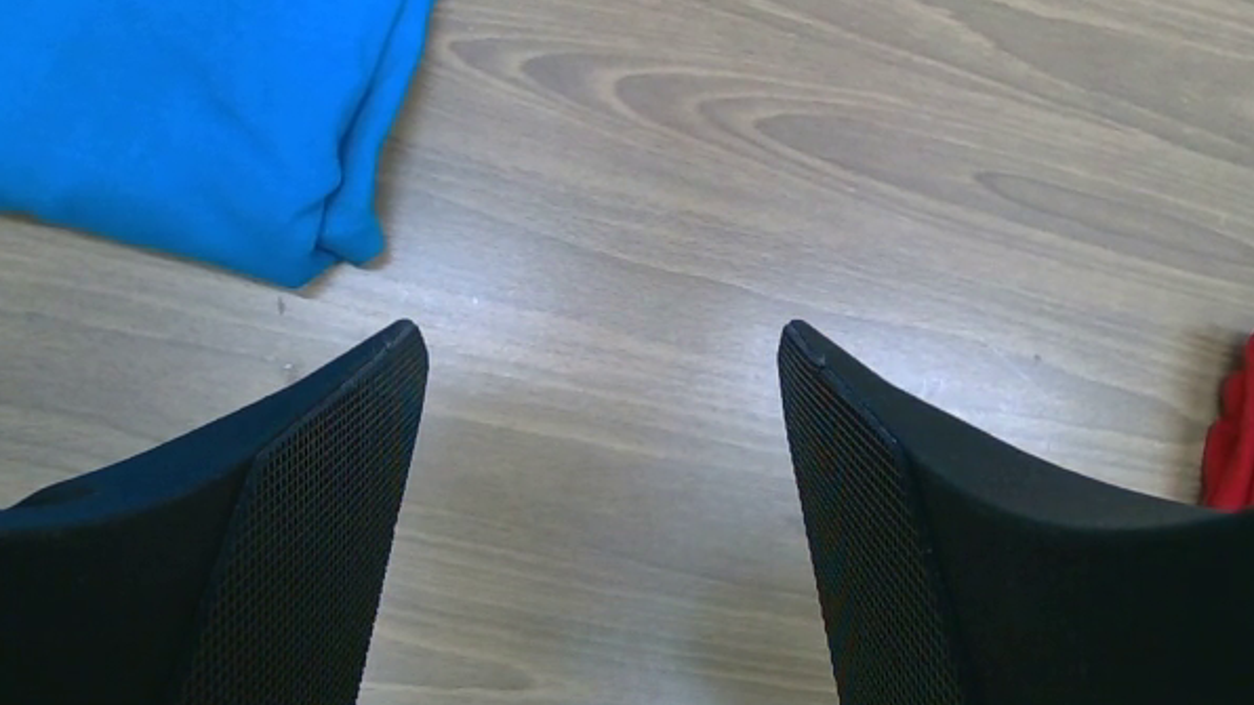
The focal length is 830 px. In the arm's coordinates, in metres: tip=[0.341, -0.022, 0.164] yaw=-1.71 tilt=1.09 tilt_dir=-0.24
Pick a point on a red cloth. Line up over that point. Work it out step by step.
Red cloth: pixel (1250, 457)
Where the gripper would land: (536, 375)
Gap right in the picture: about 0.271 m
Gap up in the picture: about -0.032 m
Picture right, in the arm's axes = (cos(yaw), sin(yaw)) = (cos(-1.71), sin(-1.71)) = (-0.139, -0.990)
Picture up, in the arm's axes = (-sin(yaw), cos(yaw)) = (0.990, -0.139)
Move = gap right * picture right + gap up * picture up = 0.271 * (-0.139, -0.990) + (-0.032) * (0.990, -0.139) = (-0.069, -0.264) m
Goal = tip + move = (0.341, -0.022) + (-0.069, -0.264) = (0.272, -0.286) m
Length of the move = sqrt((-0.069)^2 + (-0.264)^2) = 0.273 m
Already lined up (within 0.02 m)? 0.273 >= 0.02, so no
